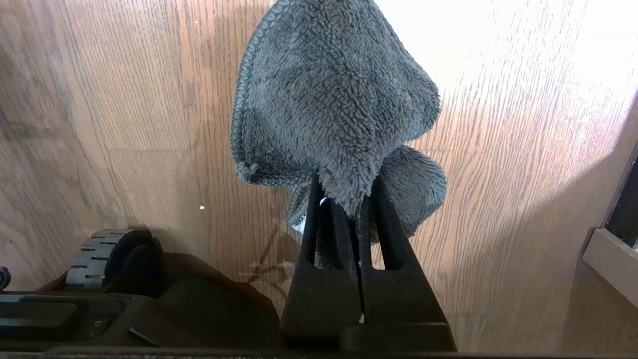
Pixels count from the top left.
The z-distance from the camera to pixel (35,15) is 408mm.
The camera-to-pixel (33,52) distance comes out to 428mm.
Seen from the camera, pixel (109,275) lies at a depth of 440mm.
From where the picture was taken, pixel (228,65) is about 421mm away.
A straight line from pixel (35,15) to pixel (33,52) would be 47mm long.
